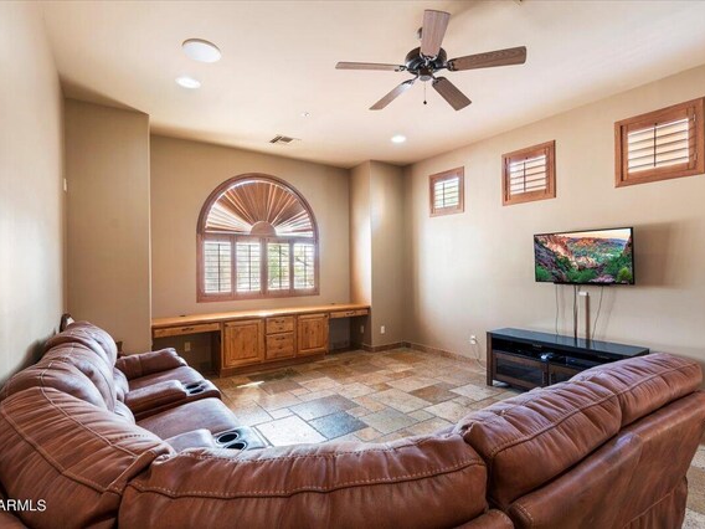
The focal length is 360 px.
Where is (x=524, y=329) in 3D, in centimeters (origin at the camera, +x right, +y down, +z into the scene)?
(217, 82, 459)

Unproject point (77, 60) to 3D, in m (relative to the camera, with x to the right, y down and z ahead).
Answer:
(-2.30, -1.71, 3.06)

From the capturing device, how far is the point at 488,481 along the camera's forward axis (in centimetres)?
89

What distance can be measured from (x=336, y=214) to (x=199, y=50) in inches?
150

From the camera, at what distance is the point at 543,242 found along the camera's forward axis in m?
4.19

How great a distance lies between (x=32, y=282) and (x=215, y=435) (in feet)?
4.92

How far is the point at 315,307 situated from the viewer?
592cm

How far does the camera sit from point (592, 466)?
982mm

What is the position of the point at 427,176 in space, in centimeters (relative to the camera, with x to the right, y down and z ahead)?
(125, -145, 602)

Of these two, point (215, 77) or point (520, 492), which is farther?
point (215, 77)

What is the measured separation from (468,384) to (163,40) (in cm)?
456

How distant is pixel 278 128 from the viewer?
15.2 feet

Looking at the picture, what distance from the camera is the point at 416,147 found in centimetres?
545

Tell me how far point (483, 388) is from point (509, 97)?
3237mm

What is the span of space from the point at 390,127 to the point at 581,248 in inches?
103

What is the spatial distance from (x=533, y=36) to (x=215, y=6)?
2.33 m

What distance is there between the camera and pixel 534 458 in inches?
35.8

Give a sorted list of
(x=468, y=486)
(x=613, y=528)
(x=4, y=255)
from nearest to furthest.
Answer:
(x=468, y=486)
(x=613, y=528)
(x=4, y=255)

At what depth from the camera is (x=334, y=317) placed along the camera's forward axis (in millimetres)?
5818

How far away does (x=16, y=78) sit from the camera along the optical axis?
191cm

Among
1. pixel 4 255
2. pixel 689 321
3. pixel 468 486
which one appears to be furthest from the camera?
pixel 689 321

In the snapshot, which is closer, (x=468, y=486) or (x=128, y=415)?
(x=468, y=486)

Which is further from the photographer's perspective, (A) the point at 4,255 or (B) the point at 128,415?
(B) the point at 128,415
